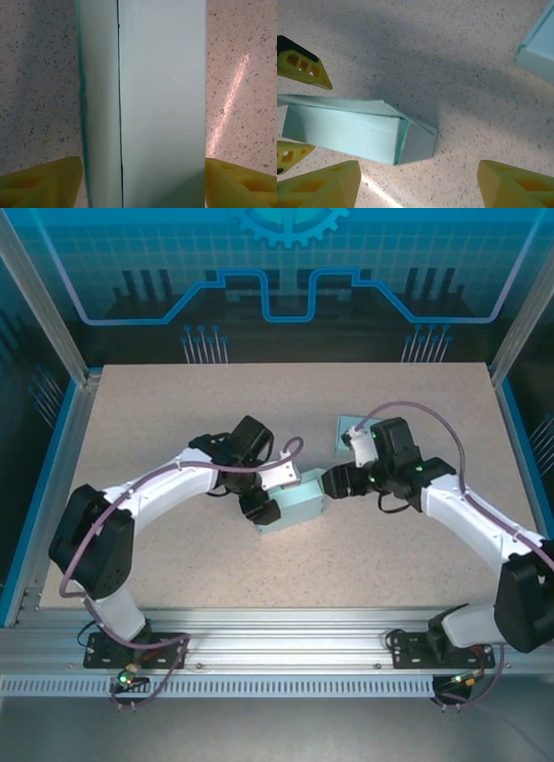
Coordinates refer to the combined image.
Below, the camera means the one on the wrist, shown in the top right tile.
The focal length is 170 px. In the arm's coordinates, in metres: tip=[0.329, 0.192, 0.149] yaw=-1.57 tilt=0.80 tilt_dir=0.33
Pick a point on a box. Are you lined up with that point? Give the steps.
Box: pixel (342, 128)
Going straight down, the gripper lands at: (452, 160)
Error right in the image ≈ -0.087 m
Error up in the image ≈ 0.031 m
Image right, in the arm's axes = (cos(yaw), sin(yaw)) = (cos(-1.57), sin(-1.57)) = (0.001, -1.000)
Image up, in the arm's axes = (-sin(yaw), cos(yaw)) = (1.000, 0.001)
Move = error right * image right + error up * image up = -0.087 * (0.001, -1.000) + 0.031 * (1.000, 0.001) = (0.031, 0.087) m
New position = tip + move = (0.329, 0.192) + (0.031, 0.087) = (0.360, 0.279) m
Distance to move = sqrt(0.031^2 + 0.087^2) = 0.092 m
Lined up (within 0.02 m)? 0.092 >= 0.02, so no
